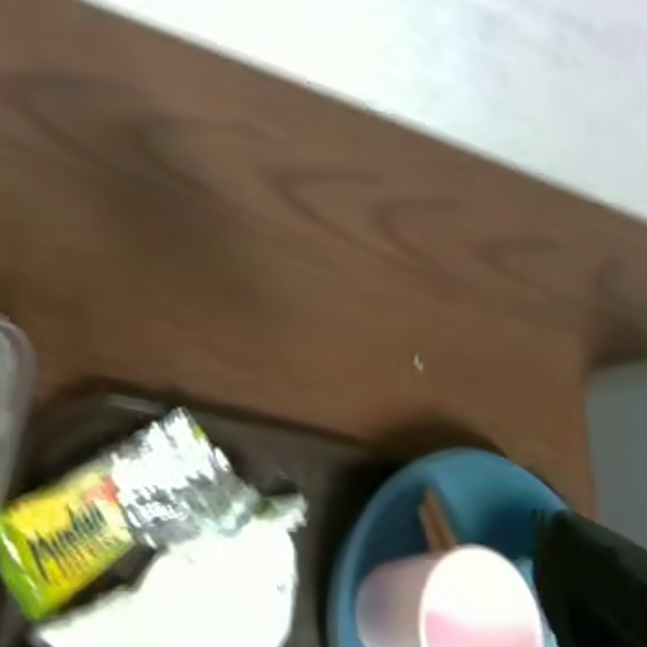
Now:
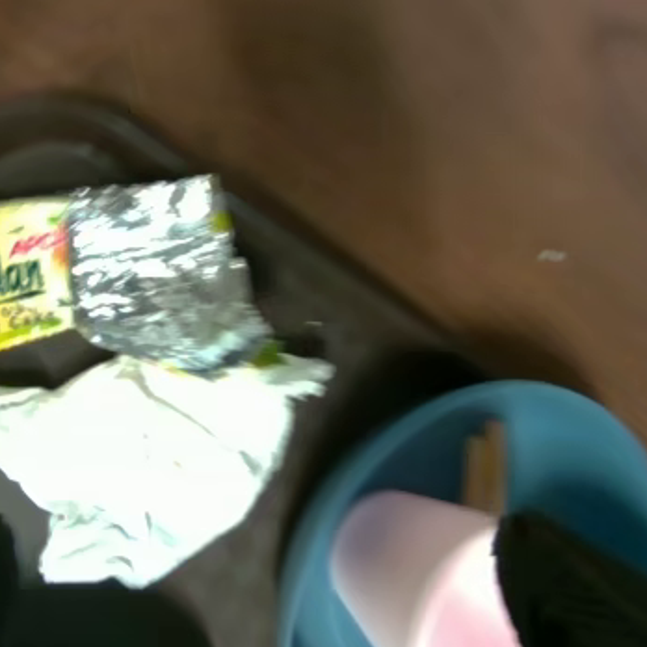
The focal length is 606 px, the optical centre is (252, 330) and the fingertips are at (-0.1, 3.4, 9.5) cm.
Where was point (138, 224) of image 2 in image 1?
[151, 457]
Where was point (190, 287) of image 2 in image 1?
[197, 484]
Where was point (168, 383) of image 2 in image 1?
[205, 552]
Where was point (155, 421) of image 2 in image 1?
[206, 581]
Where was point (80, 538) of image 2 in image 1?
out of view
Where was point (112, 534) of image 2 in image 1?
out of view
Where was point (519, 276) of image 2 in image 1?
[400, 385]
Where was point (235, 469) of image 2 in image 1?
[269, 595]
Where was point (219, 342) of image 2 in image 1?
[229, 512]
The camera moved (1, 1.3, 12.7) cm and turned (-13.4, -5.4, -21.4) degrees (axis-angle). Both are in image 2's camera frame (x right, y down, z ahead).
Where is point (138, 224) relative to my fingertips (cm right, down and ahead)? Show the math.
Match in image 1: (151, 457)
Lens distortion: small
Corrected for the turn = (151, 457) rotated by (13.4, 5.4, 21.4) degrees = (197, 282)
Shift in x = 197 − 138 = 59 px
Pixels from centre = 197 − 252 = -55 px
Depth = (focal length × move right − pixels from centre × move ahead) ÷ shift = (606 × 1 − (-55) × 12.7) ÷ 59 = (606 − (-698.5)) ÷ 59 = 1304.5 ÷ 59 = 22.1 cm
Right of the camera = (x − centre x) × depth ÷ focal length = (138 − 252) × 22.1 ÷ 606 = -4.2 cm
Down from the camera = (y − centre y) × depth ÷ focal length = (224 − 330) × 22.1 ÷ 606 = -3.9 cm
Offset = (right, down, depth) − fingertips = (-4.2, -3.9, 22.1) − (-0.1, 3.4, 9.5) = (-4.1, -7.3, 12.6) cm
Would closing now pinch that exact spot? no
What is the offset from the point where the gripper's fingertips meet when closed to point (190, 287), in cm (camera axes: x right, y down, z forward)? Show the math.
Match in image 1: (197, 484)
Lens distortion: small
Corrected for the turn = (197, 484) rotated by (13.4, 5.4, 21.4) degrees = (229, 323)
Shift in x = 229 − 190 = 39 px
Pixels from centre = 229 − 252 = -23 px
Depth = (focal length × move right − pixels from centre × move ahead) ÷ shift = (606 × 1 − (-23) × 12.7) ÷ 39 = (606 − (-292.1)) ÷ 39 = 898.1 ÷ 39 = 23.0 cm
Right of the camera = (x − centre x) × depth ÷ focal length = (190 − 252) × 23.0 ÷ 606 = -2.4 cm
Down from the camera = (y − centre y) × depth ÷ focal length = (287 − 330) × 23.0 ÷ 606 = -1.6 cm
Offset = (right, down, depth) − fingertips = (-2.4, -1.6, 23.0) − (-0.1, 3.4, 9.5) = (-2.3, -5.0, 13.5) cm
Would closing now pinch that exact spot? no
